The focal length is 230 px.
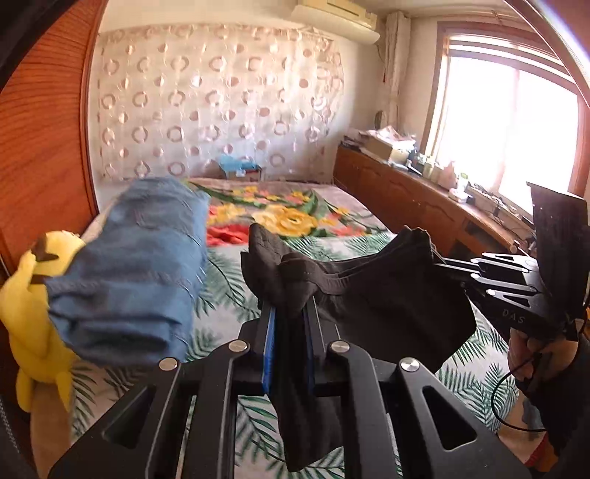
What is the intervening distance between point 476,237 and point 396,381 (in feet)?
4.873

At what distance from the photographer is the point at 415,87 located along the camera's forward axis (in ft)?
4.938

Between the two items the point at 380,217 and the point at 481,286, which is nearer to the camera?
the point at 481,286

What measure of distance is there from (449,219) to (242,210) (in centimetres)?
128.1

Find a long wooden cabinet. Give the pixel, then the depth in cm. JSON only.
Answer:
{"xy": [412, 206], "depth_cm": 147.7}

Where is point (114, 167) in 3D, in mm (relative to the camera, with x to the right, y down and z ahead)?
(-1515, -701, 1454)

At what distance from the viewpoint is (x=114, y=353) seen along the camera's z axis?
14.9cm

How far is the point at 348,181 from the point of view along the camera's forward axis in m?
2.084

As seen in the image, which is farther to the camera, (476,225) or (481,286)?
(476,225)

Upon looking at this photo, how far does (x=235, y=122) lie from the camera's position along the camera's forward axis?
5.560 feet

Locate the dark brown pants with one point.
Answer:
(387, 306)

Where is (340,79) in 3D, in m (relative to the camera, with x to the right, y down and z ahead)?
(0.488, -1.614, 1.707)

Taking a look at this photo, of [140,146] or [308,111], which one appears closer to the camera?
[140,146]

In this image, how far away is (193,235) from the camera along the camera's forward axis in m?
0.260

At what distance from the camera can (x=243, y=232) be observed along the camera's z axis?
939 millimetres

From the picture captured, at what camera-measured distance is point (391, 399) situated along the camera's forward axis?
6.2 centimetres

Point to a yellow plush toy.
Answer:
[33,294]

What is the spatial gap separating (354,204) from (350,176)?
801 millimetres

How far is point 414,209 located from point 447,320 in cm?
157.6

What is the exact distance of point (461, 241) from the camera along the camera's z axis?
1.153 m
